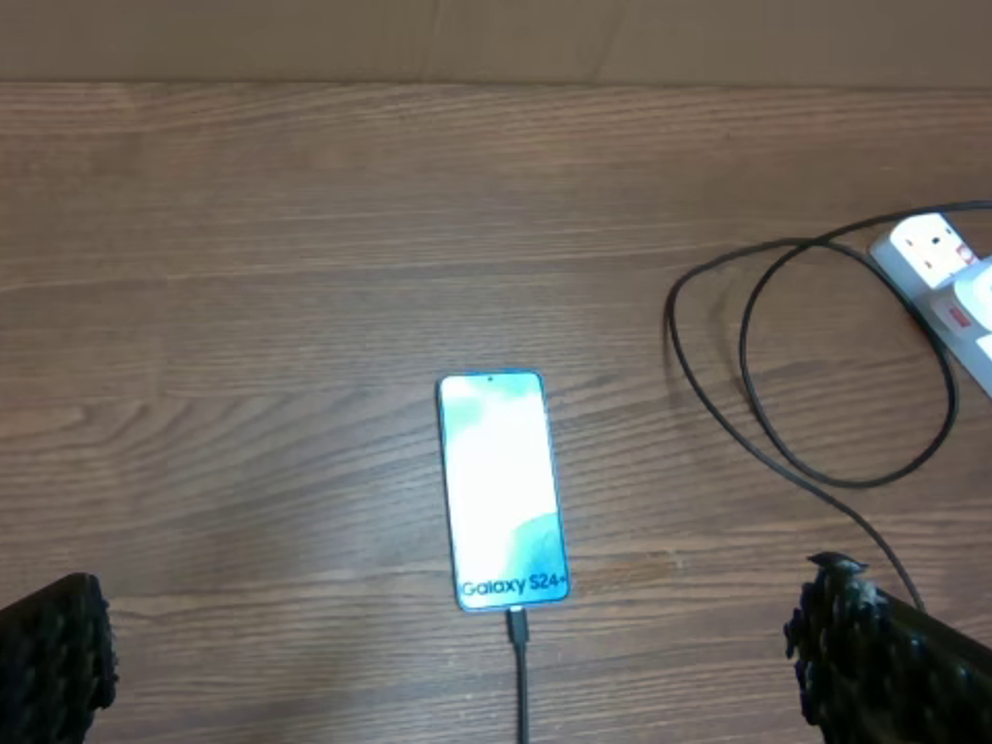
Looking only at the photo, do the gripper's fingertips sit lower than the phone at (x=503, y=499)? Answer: yes
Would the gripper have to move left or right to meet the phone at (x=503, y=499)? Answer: right
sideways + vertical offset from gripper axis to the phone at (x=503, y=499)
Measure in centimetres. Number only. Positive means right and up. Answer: [4.7, -20.3]
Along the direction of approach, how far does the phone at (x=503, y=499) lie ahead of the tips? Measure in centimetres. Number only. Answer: 29.9
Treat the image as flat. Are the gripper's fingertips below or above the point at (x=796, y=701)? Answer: above
